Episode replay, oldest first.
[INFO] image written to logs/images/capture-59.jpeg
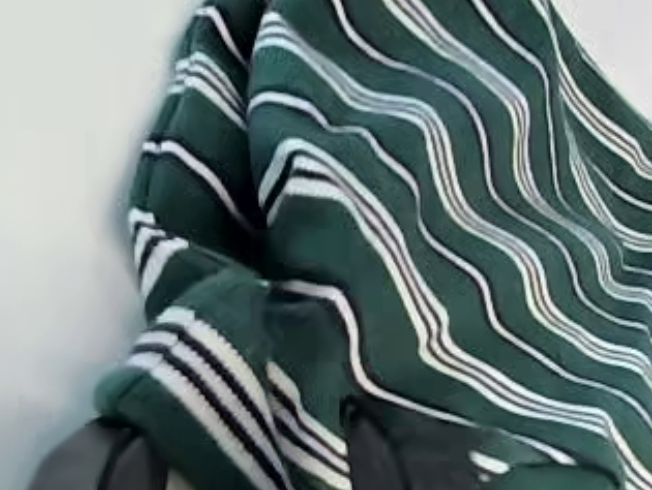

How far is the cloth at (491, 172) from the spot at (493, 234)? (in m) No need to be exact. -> 0.02
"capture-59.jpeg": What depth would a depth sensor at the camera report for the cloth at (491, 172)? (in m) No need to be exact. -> 0.20
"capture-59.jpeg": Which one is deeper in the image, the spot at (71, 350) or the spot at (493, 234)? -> spot at (493, 234)
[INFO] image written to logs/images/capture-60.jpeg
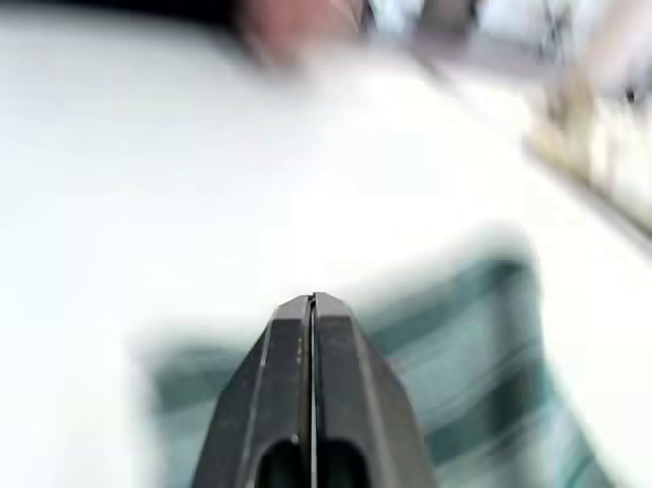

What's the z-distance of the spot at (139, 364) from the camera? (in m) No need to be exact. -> 0.12
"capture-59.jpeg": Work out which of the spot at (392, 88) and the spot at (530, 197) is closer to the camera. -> spot at (392, 88)
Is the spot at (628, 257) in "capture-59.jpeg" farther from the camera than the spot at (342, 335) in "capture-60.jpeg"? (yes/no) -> Yes.
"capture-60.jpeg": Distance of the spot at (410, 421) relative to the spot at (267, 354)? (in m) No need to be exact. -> 0.03
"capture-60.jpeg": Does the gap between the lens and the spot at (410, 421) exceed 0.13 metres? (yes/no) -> No.
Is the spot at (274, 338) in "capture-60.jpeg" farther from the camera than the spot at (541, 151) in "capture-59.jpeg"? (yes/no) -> No.
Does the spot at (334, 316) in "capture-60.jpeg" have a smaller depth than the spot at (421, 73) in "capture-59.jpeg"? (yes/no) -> Yes.
